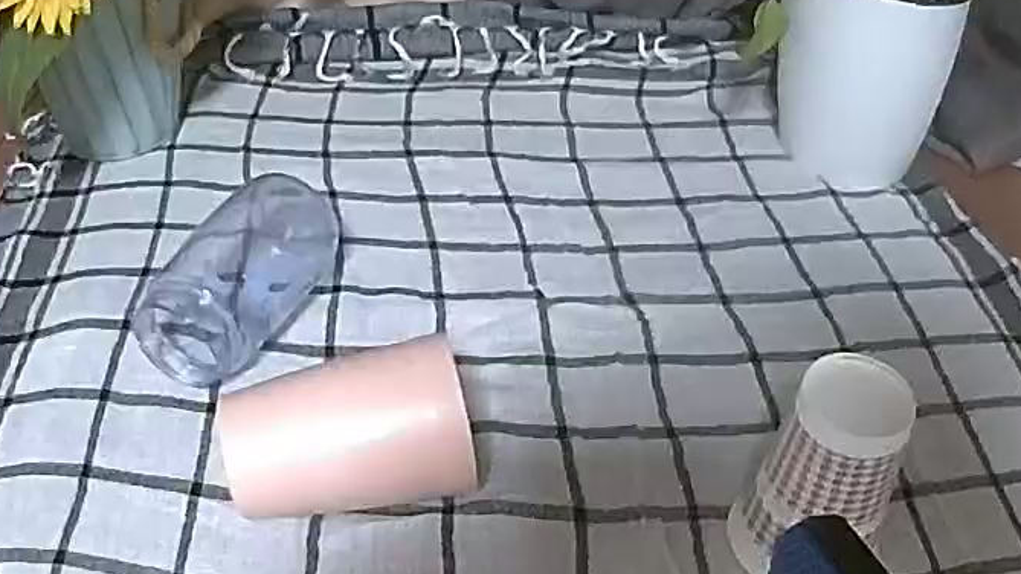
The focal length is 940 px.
To tow the white plant pot at pixel (864,64) further from the centre of the photo, which side of it should the rope be tied to, left or right? right
If the photo were mistakenly rotated 180 degrees and then flipped left-to-right, which side of centre would the white plant pot at pixel (864,64) be on, left or right? right
